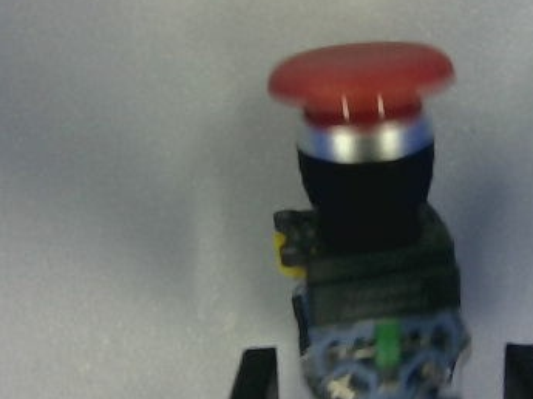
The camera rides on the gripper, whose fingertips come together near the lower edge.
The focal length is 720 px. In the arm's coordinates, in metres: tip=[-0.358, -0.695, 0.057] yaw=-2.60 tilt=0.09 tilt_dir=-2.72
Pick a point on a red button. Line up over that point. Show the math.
Red button: at (373, 81)
Going straight down, the gripper lands at: (388, 380)
Gap right in the image: about -0.002 m
Gap up in the image: about 0.068 m
Image right, in the arm's axes = (cos(yaw), sin(yaw)) = (cos(-2.60), sin(-2.60)) = (-0.857, -0.516)
Image up, in the arm's axes = (-sin(yaw), cos(yaw)) = (0.516, -0.857)
Move = gap right * image right + gap up * image up = -0.002 * (-0.857, -0.516) + 0.068 * (0.516, -0.857) = (0.037, -0.057) m
Goal = tip + move = (-0.358, -0.695) + (0.037, -0.057) = (-0.321, -0.752) m
Length of the move = sqrt(0.037^2 + (-0.057)^2) = 0.068 m
Lined up before moving (within 0.02 m)? 0.068 >= 0.02, so no
